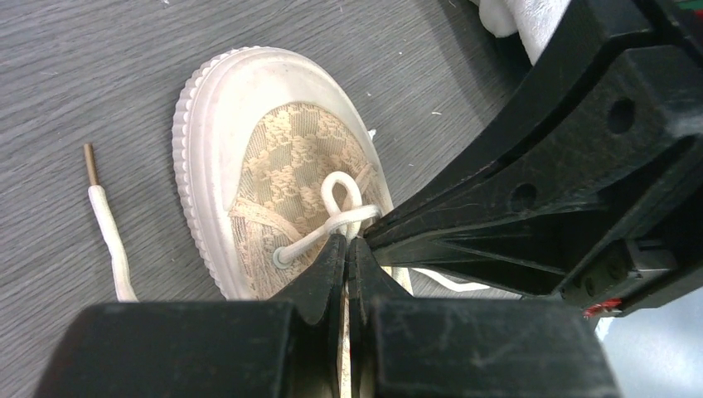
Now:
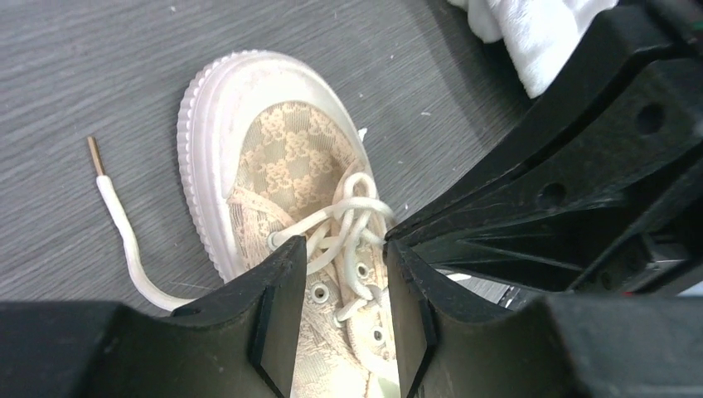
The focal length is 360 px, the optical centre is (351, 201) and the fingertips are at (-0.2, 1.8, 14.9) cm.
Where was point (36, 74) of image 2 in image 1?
[13, 74]
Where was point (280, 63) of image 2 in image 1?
[285, 60]
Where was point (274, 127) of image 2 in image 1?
[280, 130]
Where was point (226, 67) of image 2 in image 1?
[226, 65]
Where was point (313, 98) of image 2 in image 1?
[321, 98]
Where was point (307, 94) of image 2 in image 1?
[315, 93]
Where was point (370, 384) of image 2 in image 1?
out of view
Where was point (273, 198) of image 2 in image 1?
[278, 208]
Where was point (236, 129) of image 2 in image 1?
[238, 134]
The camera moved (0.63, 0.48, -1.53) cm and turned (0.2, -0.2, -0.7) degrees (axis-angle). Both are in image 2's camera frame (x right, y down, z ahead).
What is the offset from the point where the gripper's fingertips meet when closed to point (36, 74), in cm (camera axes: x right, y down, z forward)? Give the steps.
In image 1: (13, 74)
Lens distortion: small
Without the rotation = (13, 74) rotated by (-0.2, 0.2, 0.7) degrees = (17, 72)
Disparity in x = 17 - 36 = -19 px
Pixels from centre = 17 - 351 = -334 px
Depth = (focal length × move right - pixels from centre × move ahead) / disparity = (360 × 0.63 - (-334) × (-1.53)) / (-19) = (226.8 - 511.02) / (-19) = -284.22 / (-19) = 15.0 cm
Right of the camera ≈ -13.3 cm
Down from the camera ≈ -5.3 cm
Offset = (right, down, depth) - fingertips = (-13.3, -5.3, 15.0) - (-0.2, 1.8, 14.9) = (-13.1, -7.1, 0.1) cm
Is that point where the fingertips would close? no
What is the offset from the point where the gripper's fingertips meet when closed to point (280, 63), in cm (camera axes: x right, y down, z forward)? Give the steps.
In image 1: (285, 60)
Lens distortion: small
Without the rotation = (285, 60) rotated by (-0.2, 0.2, 0.7) degrees = (288, 61)
Disparity in x = 288 - 280 = 8 px, too small to triangulate
Depth ≈ 16.5 cm
Right of the camera = (x - centre x) × depth / focal length = (280 - 351) × 16.5 / 360 = -3.3 cm
Down from the camera = (y - centre y) × depth / focal length = (63 - 201) × 16.5 / 360 = -6.3 cm
Offset = (right, down, depth) - fingertips = (-3.3, -6.3, 16.5) - (-0.2, 1.8, 14.9) = (-3.1, -8.1, 1.6) cm
Is that point where the fingertips would close? no
